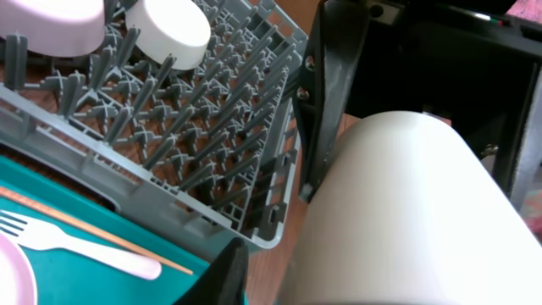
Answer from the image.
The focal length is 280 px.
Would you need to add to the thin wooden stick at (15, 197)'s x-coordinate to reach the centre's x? yes
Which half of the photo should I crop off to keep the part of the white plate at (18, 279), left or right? right
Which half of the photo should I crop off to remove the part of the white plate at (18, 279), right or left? left
